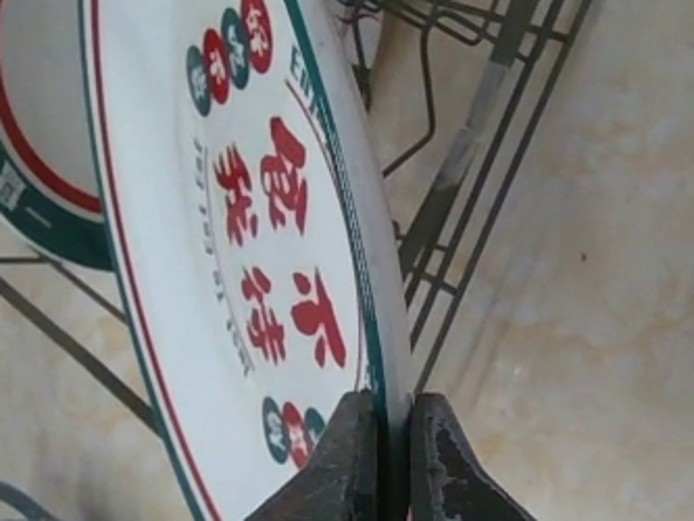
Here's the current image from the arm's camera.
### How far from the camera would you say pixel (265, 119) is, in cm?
20.5

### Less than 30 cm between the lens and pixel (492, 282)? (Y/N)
N

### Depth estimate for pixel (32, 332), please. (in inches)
23.6

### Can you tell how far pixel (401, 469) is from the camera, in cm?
10.6

